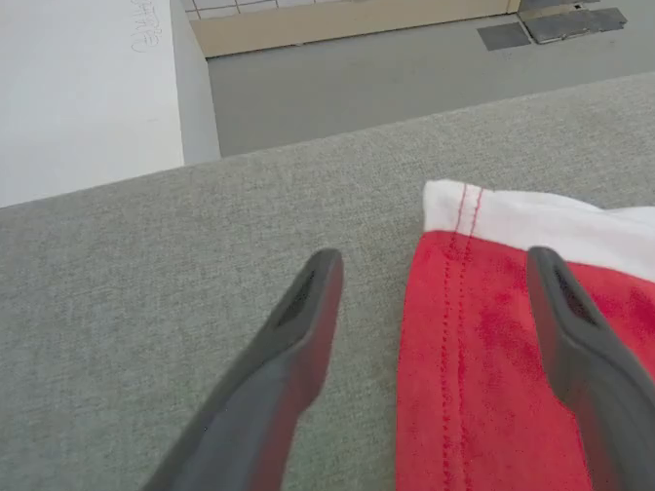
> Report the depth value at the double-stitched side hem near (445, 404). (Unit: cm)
12.4 centimeters.
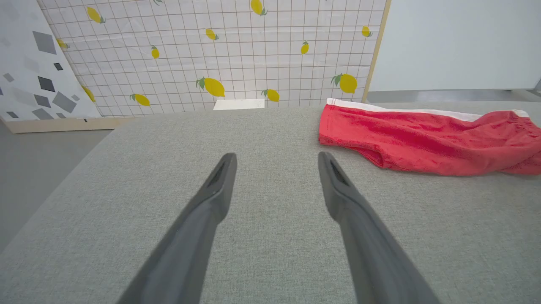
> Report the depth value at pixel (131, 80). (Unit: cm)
87.8 centimeters.
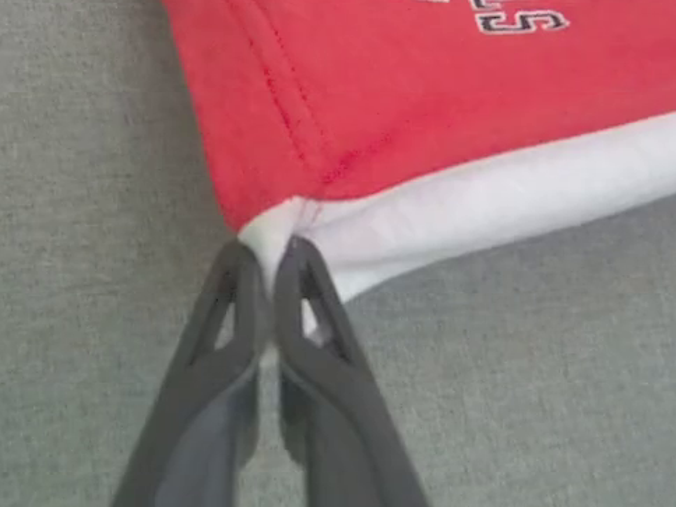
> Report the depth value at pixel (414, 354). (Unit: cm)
19.1 centimeters.
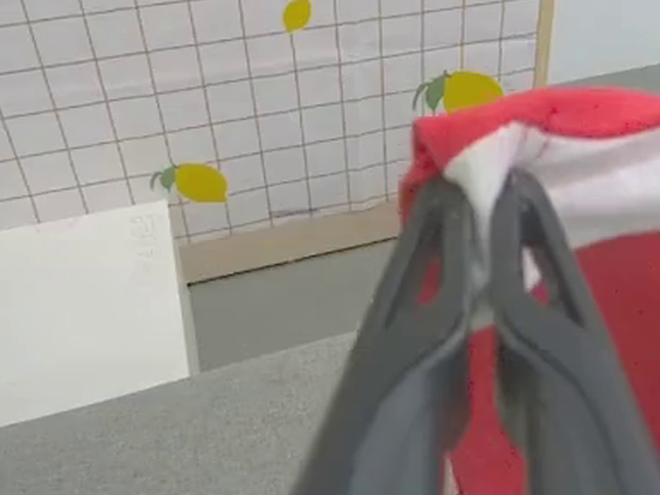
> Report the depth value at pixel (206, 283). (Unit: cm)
110.7 centimeters.
